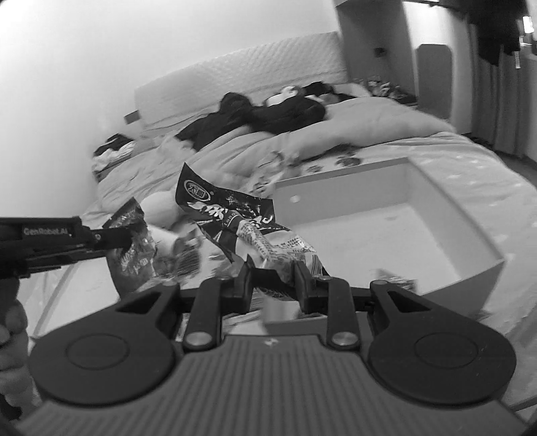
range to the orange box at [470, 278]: 19.7 centimetres
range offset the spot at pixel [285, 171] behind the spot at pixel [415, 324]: 63.7 centimetres
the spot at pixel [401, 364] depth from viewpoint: 4.3 centimetres
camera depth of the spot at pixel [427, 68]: 131.8 centimetres
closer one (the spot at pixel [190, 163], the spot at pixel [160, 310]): the spot at pixel [160, 310]
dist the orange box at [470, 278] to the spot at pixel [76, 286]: 88.7 centimetres
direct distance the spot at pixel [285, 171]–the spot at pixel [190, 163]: 39.2 centimetres
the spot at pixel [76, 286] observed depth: 54.9 centimetres
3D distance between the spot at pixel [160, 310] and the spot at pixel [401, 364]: 6.9 centimetres
